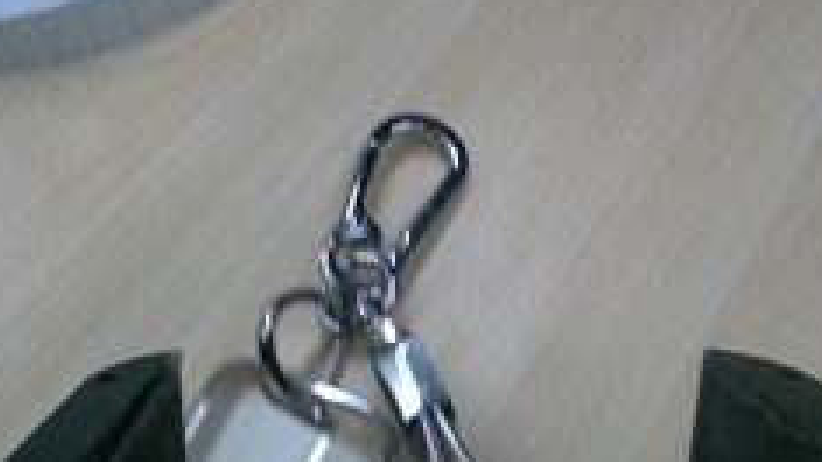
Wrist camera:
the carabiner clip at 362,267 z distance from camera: 15 cm
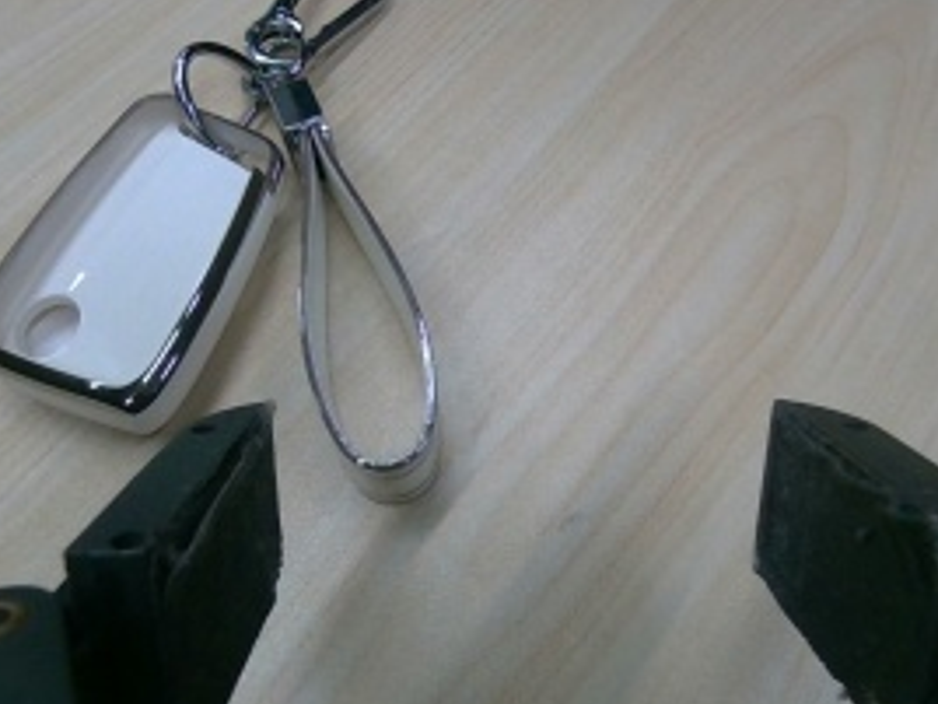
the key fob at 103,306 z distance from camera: 14 cm
